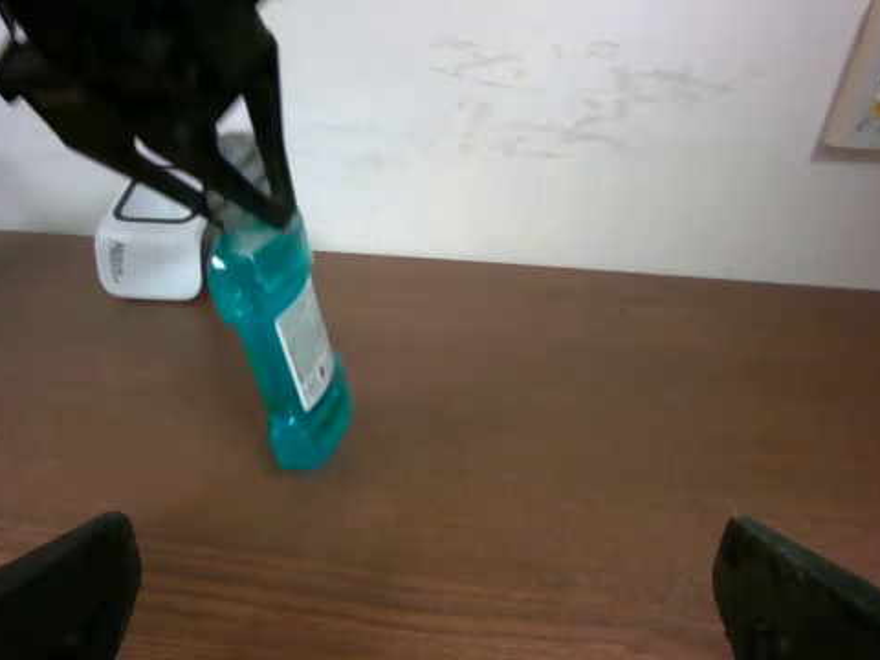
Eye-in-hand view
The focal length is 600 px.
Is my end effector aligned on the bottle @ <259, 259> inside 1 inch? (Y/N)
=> N
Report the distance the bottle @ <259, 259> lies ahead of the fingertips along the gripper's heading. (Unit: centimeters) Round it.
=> 19 centimeters
